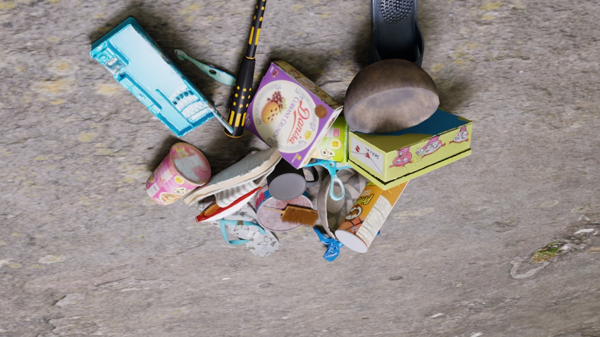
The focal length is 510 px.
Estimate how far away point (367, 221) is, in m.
1.04
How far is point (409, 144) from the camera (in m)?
0.94
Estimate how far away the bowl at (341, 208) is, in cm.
112.2
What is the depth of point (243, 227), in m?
1.15
